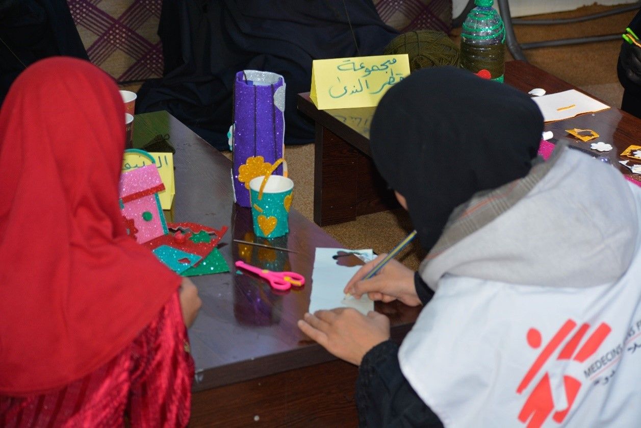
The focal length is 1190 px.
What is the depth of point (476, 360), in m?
1.345
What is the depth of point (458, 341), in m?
1.345
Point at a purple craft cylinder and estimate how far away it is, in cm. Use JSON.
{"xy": [256, 122], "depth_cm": 173.3}
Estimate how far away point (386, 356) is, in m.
1.418
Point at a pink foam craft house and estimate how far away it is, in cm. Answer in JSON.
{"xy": [142, 201], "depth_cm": 166.2}
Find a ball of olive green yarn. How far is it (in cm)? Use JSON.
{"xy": [425, 49], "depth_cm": 234.7}
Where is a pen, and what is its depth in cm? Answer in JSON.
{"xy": [389, 256], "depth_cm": 154.9}
